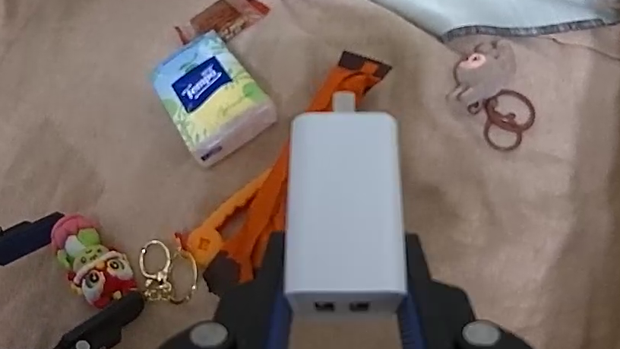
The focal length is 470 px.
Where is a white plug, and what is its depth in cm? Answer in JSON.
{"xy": [343, 266], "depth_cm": 9.6}
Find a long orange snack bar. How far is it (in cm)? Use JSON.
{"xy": [229, 259], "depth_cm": 22.8}
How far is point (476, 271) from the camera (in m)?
0.214
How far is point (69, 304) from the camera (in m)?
0.230
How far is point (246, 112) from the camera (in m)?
0.251
